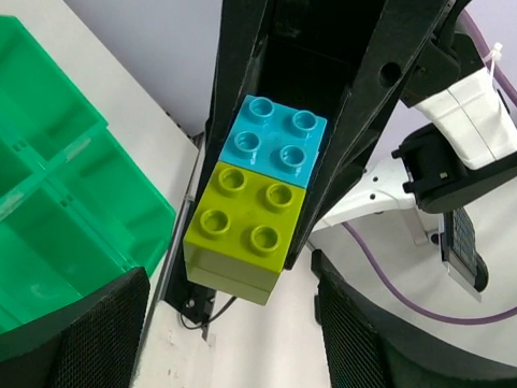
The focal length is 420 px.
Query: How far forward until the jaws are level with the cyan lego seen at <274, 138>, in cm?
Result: 3.5 centimetres.
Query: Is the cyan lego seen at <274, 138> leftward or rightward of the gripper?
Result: Right.
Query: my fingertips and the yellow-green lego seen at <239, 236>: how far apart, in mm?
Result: 25 millimetres.
